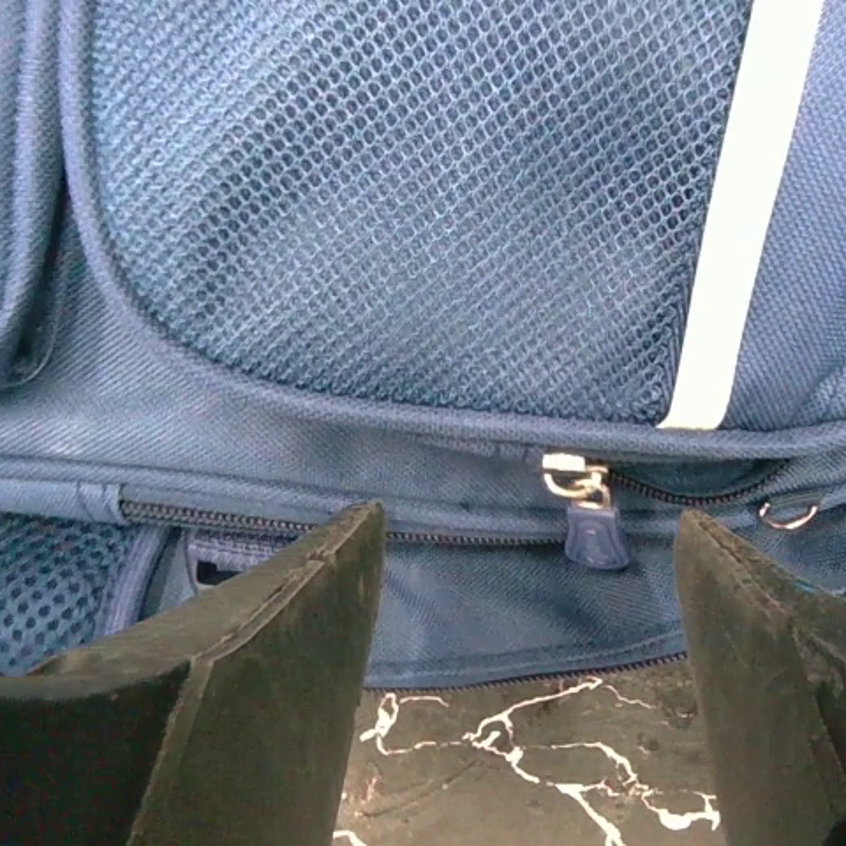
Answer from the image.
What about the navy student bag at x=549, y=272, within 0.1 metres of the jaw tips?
Yes

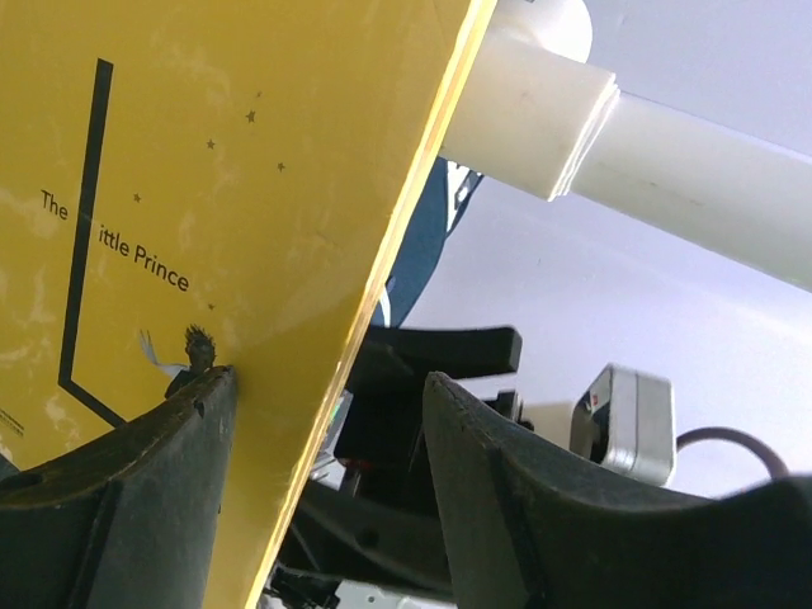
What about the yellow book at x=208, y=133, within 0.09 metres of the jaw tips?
Yes

